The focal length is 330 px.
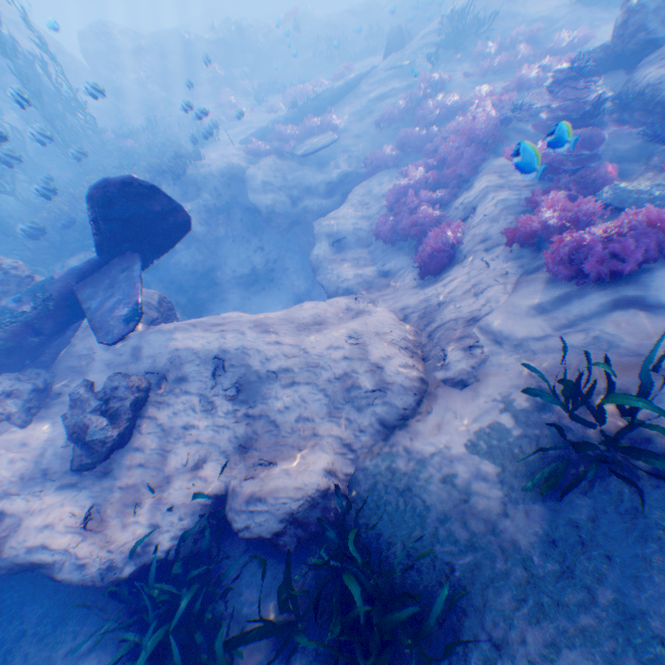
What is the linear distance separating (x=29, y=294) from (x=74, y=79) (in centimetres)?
2566

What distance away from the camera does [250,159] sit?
15.8 meters

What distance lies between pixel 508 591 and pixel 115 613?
526 centimetres

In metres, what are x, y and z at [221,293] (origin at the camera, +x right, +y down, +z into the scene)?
(-5.41, -1.90, 16.25)

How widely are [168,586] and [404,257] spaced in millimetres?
8986

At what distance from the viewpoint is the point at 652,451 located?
3482 millimetres

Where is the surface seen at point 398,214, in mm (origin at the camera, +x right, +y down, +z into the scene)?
(2093, -3741, 10547)

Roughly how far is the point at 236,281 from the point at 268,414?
11617 mm

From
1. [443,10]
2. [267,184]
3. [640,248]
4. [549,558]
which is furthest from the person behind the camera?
[443,10]

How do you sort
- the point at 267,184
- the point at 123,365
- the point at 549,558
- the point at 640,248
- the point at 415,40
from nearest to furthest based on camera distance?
the point at 549,558 → the point at 640,248 → the point at 123,365 → the point at 267,184 → the point at 415,40

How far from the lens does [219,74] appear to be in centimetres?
2348

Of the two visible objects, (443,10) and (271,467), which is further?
(443,10)

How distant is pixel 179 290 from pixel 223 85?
18.1 m

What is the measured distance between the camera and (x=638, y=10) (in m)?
7.84

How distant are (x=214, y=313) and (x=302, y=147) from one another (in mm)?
8747

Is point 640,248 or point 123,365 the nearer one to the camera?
point 640,248

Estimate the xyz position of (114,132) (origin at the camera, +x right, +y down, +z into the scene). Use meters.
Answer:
(-11.75, -10.80, 17.95)

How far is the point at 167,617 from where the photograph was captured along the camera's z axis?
14.9 ft

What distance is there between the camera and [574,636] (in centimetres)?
291

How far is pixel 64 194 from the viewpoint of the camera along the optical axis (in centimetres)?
1444

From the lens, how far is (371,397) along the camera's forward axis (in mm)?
5500

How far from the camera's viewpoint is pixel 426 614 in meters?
3.54
